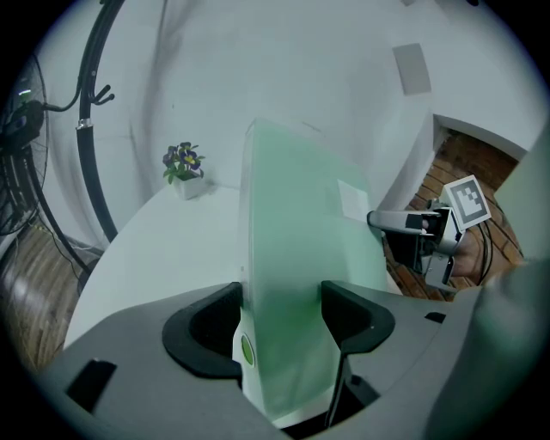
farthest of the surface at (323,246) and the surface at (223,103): the surface at (223,103)
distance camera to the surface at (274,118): 367 millimeters
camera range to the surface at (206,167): 418 millimeters
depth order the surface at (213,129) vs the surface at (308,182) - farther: the surface at (213,129)
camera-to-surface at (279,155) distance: 107 millimeters
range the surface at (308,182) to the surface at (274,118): 395 millimeters
